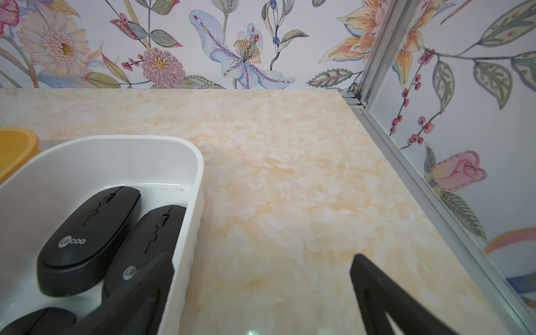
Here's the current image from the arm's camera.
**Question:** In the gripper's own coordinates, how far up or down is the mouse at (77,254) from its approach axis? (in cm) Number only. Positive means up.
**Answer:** -4.1

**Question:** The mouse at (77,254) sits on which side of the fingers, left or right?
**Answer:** left

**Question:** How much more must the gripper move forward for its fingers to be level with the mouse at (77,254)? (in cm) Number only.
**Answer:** 4.0

